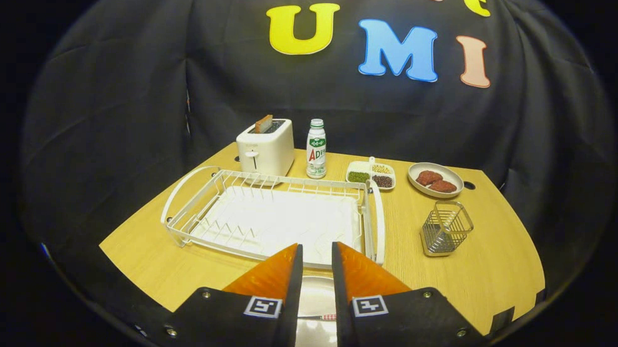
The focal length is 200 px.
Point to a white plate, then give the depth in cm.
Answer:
(315, 301), 26.0 cm

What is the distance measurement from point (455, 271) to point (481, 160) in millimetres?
823

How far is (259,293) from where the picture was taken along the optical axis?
0.083 m

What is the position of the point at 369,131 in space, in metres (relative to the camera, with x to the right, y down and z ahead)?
(0.261, -0.207, 0.841)

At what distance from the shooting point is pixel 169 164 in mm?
881

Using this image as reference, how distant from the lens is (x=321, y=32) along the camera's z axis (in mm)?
671

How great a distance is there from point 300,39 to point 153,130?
0.837 metres

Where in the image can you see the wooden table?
(477, 282)

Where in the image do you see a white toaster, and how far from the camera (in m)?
[265, 148], 0.511 m

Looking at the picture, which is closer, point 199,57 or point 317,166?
point 317,166

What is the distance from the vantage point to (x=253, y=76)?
810mm

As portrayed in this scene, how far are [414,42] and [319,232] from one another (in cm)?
92.3

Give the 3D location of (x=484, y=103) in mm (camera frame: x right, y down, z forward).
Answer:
(829, -376, 639)

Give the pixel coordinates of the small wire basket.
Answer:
(446,229)

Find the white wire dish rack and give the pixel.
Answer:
(272, 217)

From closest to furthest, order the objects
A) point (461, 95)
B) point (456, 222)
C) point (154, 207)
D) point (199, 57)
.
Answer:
point (456, 222)
point (154, 207)
point (461, 95)
point (199, 57)

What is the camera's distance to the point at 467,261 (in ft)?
0.931

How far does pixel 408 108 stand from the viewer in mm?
760

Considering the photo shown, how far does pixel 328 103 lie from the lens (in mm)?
818

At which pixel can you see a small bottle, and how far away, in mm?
[316, 148], 568 mm

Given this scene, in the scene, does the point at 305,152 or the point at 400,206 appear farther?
the point at 305,152

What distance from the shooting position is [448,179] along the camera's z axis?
1.892 ft

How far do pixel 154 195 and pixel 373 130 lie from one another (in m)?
1.127
